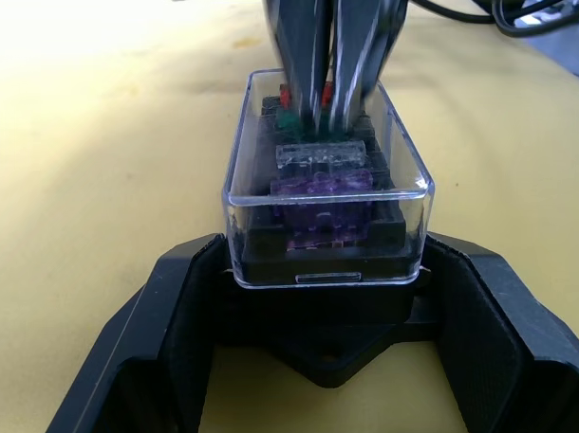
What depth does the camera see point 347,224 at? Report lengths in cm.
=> 7.1 cm
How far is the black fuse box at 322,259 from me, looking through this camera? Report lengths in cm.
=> 7.2 cm
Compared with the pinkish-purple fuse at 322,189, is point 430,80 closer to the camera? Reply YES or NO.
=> NO
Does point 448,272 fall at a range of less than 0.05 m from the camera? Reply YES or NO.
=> NO
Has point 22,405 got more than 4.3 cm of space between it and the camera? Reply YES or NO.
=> YES
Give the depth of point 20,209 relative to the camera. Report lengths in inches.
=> 5.0 in
